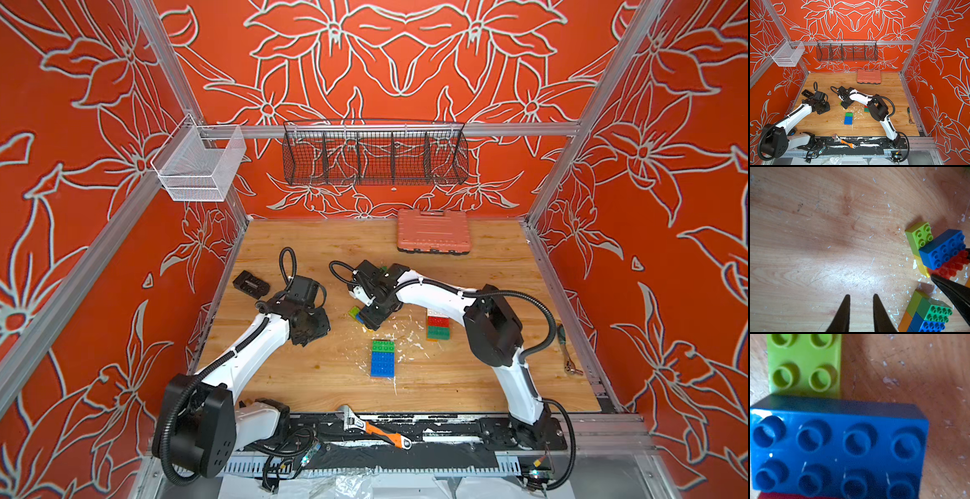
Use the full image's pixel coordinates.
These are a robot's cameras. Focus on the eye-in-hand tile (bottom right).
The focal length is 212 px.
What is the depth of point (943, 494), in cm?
12.5
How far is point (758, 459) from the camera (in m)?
0.078
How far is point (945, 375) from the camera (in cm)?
11.0
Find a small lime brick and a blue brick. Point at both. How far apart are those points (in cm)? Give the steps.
Small lime brick: at (804, 354), depth ≈ 8.8 cm
Blue brick: at (838, 449), depth ≈ 7.5 cm
Gap in the image plane ≈ 3.7 cm
Depth gap = 8.8 - 7.5 = 1.3 cm
Total distance = sqrt(gap in the image plane^2 + depth gap^2) = sqrt(3.7^2 + 1.3^2) = 3.9 cm
